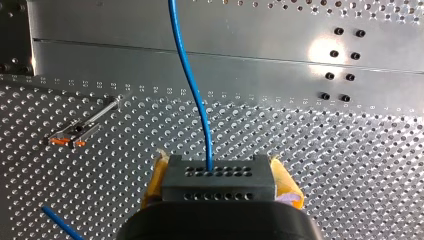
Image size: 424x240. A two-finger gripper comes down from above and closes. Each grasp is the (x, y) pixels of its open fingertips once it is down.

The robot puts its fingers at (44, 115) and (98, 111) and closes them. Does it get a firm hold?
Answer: No

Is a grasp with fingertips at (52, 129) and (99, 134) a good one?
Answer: Yes

